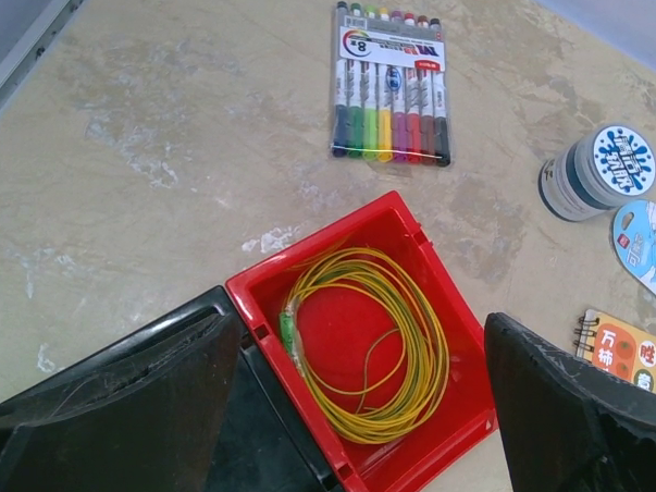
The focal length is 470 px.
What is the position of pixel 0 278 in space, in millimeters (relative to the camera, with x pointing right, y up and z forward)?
(-210, -21, 327)

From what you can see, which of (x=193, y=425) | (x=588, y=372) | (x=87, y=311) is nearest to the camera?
(x=588, y=372)

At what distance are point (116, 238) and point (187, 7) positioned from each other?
0.195 meters

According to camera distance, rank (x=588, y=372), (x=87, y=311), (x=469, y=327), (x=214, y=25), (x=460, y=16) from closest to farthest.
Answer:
1. (x=588, y=372)
2. (x=469, y=327)
3. (x=87, y=311)
4. (x=214, y=25)
5. (x=460, y=16)

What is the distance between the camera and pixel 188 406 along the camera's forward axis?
11.5cm

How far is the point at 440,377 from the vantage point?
0.303 metres

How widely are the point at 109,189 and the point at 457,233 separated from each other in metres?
0.264

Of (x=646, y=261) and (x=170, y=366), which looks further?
(x=646, y=261)

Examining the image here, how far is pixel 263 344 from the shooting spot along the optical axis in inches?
10.35

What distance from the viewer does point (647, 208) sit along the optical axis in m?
0.412

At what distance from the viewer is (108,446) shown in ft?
0.271

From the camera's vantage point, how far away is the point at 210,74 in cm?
37.8

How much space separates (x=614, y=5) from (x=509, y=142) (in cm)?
18.4

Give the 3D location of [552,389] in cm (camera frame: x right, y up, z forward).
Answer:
(4.4, -2.8, 8.7)

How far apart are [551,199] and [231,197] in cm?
26.8

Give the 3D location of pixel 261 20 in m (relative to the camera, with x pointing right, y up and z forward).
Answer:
(-0.054, 0.187, 0.395)

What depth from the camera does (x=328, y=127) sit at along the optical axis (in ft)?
1.256

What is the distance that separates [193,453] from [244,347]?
14.5 centimetres

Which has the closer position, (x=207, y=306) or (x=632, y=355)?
(x=207, y=306)

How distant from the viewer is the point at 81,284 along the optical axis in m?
0.332

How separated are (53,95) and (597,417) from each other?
39.7 cm

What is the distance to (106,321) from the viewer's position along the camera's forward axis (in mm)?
329

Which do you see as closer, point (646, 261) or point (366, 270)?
point (366, 270)
